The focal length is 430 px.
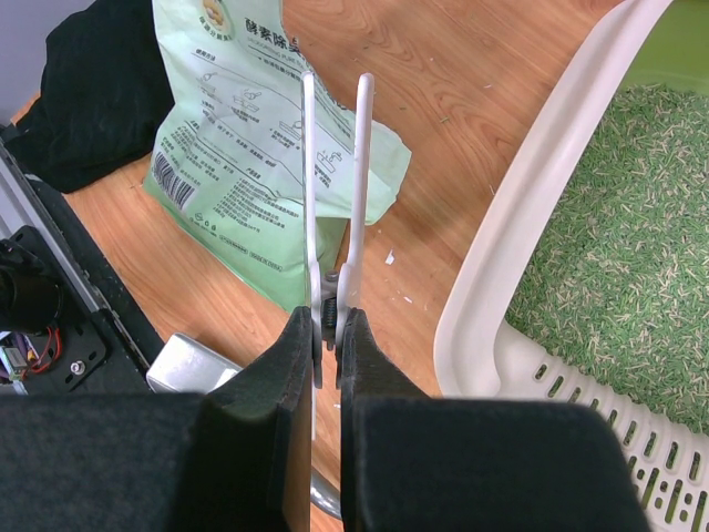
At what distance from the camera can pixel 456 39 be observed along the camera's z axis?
43.1 cm

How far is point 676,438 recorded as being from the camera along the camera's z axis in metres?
0.258

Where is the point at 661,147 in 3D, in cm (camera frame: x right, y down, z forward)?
(25.8, -9.6, 35.4)

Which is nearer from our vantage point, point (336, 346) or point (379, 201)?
point (336, 346)

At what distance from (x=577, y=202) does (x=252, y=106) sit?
0.941ft

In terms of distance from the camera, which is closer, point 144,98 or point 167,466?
point 167,466

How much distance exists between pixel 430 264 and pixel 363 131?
277 mm

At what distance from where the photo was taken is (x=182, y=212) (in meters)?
0.387

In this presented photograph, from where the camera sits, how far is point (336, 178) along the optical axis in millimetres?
344

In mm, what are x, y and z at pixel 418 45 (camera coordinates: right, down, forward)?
(69, -222, 439)

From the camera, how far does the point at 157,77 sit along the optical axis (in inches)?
18.21

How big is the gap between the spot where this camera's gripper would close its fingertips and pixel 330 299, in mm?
19

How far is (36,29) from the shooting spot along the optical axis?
55.4 cm

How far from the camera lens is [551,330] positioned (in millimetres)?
351

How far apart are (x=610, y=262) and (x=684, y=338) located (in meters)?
0.075

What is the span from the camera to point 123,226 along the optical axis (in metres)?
0.480

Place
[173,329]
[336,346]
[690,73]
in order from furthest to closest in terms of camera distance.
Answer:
[173,329] → [690,73] → [336,346]

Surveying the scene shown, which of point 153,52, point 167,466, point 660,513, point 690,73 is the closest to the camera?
point 167,466

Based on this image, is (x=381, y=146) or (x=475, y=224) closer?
(x=381, y=146)

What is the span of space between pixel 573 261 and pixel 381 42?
0.291 m

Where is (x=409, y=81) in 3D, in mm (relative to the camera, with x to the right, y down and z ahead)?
(59, -183, 434)

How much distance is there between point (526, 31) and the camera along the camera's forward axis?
41.6 cm

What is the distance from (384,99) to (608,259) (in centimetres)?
25.6

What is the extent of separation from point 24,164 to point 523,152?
521 mm

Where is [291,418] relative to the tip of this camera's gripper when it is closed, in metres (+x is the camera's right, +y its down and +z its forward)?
(-0.002, 0.002, -0.089)

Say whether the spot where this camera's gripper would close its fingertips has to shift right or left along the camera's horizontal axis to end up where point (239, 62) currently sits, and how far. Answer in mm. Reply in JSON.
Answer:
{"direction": "left", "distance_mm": 85}

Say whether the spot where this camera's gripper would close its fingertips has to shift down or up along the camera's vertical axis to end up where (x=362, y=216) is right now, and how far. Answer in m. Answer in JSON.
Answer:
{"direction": "up", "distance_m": 0.035}
